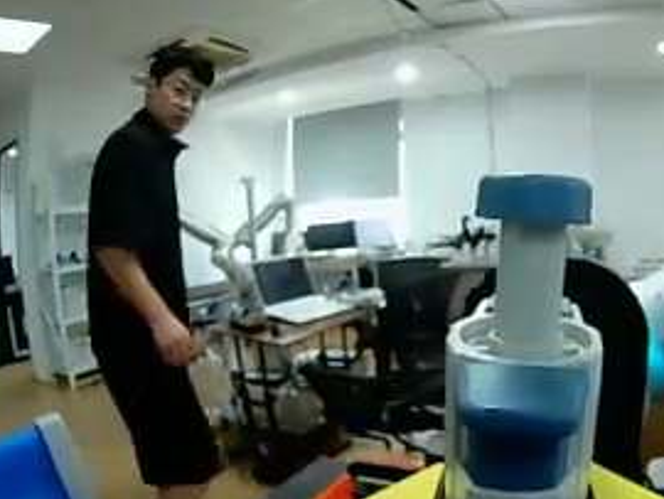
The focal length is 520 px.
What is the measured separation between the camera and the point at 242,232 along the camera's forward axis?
334.1 cm

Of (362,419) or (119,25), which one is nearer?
(362,419)

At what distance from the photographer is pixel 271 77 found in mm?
4615

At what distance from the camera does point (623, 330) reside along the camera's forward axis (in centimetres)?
15.3

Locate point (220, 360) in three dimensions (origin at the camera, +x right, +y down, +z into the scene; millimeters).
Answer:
(-1050, 959, 4599)

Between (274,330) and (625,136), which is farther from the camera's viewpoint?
(625,136)

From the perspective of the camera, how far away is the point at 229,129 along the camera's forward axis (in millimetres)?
6192

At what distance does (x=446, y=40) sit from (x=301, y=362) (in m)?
2.605

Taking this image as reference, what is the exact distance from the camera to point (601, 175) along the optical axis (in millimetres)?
4557

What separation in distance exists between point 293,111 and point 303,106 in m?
0.266

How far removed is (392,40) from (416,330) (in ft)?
8.930

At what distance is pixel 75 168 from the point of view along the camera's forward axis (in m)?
4.407

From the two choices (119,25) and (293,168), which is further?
(293,168)

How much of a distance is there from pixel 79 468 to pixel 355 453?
7.565 ft

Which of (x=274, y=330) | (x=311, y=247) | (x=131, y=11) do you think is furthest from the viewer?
(x=311, y=247)

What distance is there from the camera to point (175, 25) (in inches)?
136.56

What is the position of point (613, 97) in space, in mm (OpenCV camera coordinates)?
(2668, -1563, 4439)

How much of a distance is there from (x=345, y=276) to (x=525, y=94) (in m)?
2.679

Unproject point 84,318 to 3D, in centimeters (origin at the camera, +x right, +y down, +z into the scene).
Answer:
(-227.0, 55.5, 429.2)

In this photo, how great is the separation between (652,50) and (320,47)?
2.848 m

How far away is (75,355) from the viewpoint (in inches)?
164.09

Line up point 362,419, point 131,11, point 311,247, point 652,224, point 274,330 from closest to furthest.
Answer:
1. point 362,419
2. point 274,330
3. point 131,11
4. point 652,224
5. point 311,247

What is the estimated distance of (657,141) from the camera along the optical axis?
422.9 centimetres
